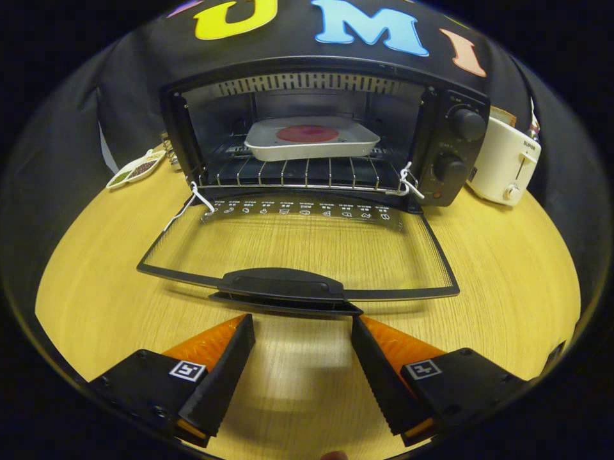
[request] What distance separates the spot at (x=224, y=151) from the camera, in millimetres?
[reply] 263 mm
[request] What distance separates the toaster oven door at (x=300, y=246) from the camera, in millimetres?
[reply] 198 mm
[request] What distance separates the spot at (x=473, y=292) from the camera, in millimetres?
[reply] 151 mm
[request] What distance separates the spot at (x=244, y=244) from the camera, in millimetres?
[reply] 203 mm
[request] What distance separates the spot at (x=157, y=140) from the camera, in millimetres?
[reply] 536 mm
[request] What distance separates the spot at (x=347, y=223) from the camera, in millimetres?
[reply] 214 mm
